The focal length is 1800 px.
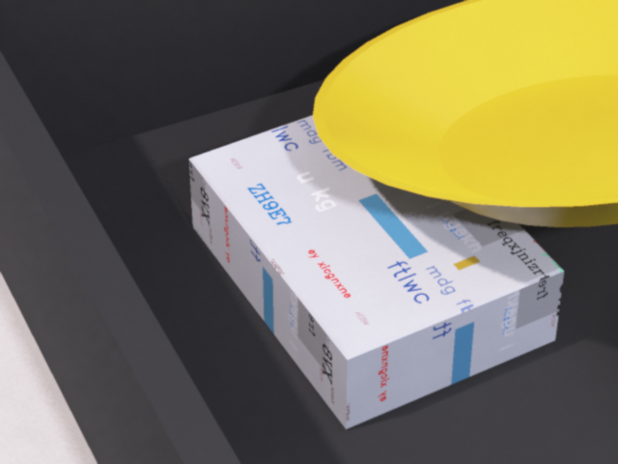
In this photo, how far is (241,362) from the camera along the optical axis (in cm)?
51.0

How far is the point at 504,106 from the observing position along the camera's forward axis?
0.544 metres

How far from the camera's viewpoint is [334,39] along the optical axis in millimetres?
597

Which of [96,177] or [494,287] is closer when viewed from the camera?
[494,287]

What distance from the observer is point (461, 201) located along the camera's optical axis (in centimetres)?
45.3

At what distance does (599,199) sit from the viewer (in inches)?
17.43

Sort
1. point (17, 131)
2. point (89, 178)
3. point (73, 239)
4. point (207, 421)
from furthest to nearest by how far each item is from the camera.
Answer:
point (89, 178) → point (17, 131) → point (73, 239) → point (207, 421)

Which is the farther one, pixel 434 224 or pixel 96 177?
pixel 96 177

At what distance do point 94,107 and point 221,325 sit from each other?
0.306ft

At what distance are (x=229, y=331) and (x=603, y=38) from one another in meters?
0.151

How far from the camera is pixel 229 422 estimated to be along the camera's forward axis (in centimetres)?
49.3

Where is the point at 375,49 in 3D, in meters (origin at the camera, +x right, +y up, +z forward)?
(0.020, 0.056, 0.552)

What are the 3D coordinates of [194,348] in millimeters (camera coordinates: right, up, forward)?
(-33, -33, 514)

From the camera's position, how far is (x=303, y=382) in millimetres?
504

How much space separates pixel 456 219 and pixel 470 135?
0.102 ft

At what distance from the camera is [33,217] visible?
466mm

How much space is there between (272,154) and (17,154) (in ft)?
0.306

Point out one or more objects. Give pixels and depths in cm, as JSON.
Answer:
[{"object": "box", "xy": [369, 272], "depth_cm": 49.6}]
